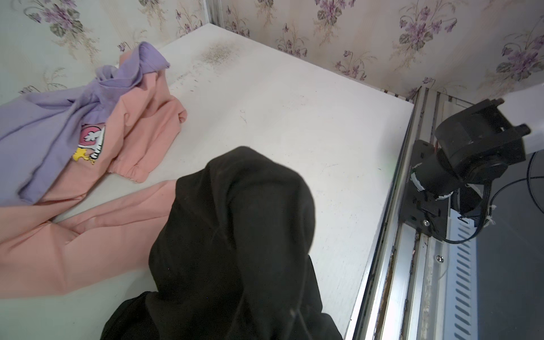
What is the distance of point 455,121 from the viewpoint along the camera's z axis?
27.4 centimetres

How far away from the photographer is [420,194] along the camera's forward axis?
0.347 m

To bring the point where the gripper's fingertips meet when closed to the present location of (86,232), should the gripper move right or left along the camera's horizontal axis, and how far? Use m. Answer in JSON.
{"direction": "left", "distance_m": 0.241}

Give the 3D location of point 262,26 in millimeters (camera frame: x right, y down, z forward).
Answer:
(-19, -462, 669)

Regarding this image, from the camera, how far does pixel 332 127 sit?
0.436 metres

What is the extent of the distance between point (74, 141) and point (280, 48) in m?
0.640

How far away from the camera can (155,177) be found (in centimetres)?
34.7

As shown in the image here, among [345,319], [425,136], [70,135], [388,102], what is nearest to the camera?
[345,319]

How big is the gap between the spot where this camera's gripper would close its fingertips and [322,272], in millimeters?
225

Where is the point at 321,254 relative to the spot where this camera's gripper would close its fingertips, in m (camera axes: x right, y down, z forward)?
(0.083, 0.074, 0.201)

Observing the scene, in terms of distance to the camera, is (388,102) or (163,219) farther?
(388,102)

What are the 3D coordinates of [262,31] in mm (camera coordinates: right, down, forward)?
(-22, -455, 681)

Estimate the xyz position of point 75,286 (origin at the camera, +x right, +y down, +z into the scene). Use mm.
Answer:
(-247, 143, 243)

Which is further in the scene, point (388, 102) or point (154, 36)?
point (154, 36)

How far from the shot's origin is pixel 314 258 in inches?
11.48

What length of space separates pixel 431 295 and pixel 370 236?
10.0 centimetres

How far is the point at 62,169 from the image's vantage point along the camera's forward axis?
0.258m

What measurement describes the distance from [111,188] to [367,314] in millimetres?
440

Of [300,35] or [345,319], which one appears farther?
[300,35]

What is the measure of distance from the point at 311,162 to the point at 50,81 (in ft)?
2.025

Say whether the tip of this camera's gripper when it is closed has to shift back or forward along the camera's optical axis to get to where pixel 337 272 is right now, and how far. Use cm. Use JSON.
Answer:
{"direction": "forward", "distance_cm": 18.9}

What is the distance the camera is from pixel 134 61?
30.8cm

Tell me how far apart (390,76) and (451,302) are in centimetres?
53.4

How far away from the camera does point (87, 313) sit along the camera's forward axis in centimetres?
24.3

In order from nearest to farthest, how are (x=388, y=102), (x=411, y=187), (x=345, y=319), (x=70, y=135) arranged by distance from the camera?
1. (x=345, y=319)
2. (x=70, y=135)
3. (x=411, y=187)
4. (x=388, y=102)

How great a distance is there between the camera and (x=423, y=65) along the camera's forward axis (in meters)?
0.510

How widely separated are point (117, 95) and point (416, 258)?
1.747ft
